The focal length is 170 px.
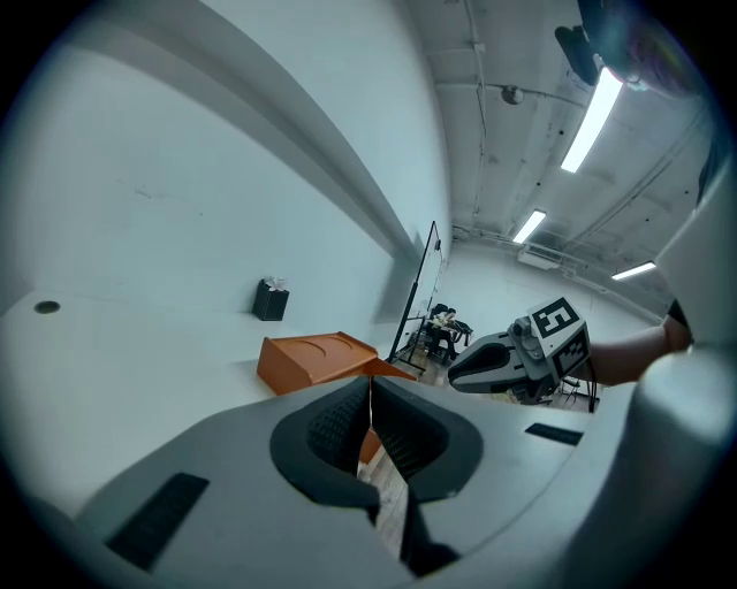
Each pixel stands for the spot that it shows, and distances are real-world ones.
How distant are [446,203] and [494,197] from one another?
1.280m

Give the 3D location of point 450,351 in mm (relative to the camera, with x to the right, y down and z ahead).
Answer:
(1952, 1380, 3856)

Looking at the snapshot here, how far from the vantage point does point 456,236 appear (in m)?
4.986

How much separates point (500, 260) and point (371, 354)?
234.06 inches

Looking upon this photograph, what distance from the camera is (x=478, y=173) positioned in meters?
2.266

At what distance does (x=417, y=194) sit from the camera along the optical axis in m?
1.422

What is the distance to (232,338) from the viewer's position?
402mm

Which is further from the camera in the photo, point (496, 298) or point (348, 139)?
point (496, 298)

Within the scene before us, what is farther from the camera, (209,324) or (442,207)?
(442,207)

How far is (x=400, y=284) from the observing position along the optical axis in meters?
2.170

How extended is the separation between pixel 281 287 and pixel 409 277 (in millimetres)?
2024

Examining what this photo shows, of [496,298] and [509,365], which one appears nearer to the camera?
[509,365]

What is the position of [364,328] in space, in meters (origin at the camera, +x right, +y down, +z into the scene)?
(-0.050, 0.325, 1.626)

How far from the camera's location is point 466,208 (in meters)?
3.528

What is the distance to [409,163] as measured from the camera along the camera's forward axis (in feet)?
3.684

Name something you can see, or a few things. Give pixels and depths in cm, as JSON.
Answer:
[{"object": "orange box", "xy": [310, 358], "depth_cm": 33.8}]

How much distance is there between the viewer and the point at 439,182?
81.41 inches

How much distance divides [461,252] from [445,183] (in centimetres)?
315.5
